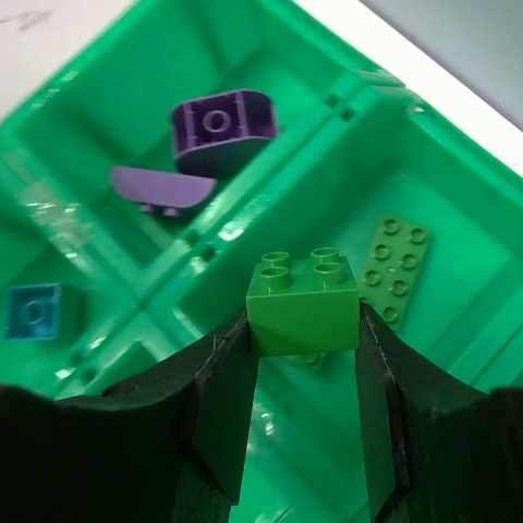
> Applying a synthetic depth-of-field filter focused right near the lens, which would lose less detail, the green brick near [303, 300] or the light blue brick near [36, 313]?
the green brick
> A sideways reach starts at the light blue brick near [36, 313] and ends at the green brick near [303, 300]. Which image direction is that, left or right?
right
> Gust hitting the green plate near [398, 267] on its centre-facing side: would it move left or right in the photo?
right
> If the green brick near [303, 300] is tapped gently on its right side as the camera sees it, so it shifts a bit, are the light blue brick near [36, 313] and the green brick near [303, 300] closer together or further apart afterwards?
closer together
> To bring the camera into contact with one of the light blue brick near [36, 313] or the green brick near [303, 300], which needs less travel?
the green brick
